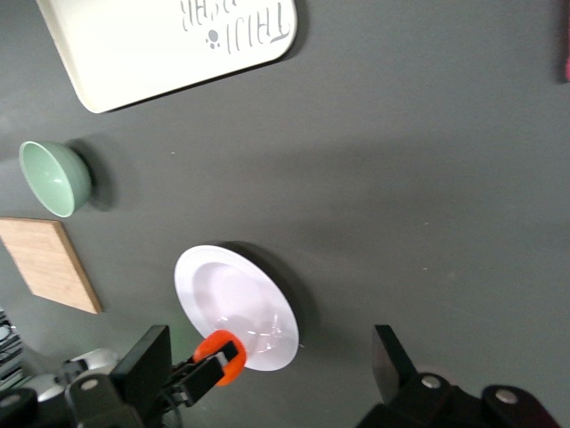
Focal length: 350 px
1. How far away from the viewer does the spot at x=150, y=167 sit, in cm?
51.3 centimeters.
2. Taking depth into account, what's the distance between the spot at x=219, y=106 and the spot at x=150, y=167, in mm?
173 millimeters.
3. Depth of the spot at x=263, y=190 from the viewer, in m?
0.426 meters.
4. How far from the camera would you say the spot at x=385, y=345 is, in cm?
13.1 centimeters.
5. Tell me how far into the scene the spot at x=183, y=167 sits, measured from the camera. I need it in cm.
47.9 centimeters.
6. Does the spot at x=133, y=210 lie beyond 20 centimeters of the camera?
Yes.
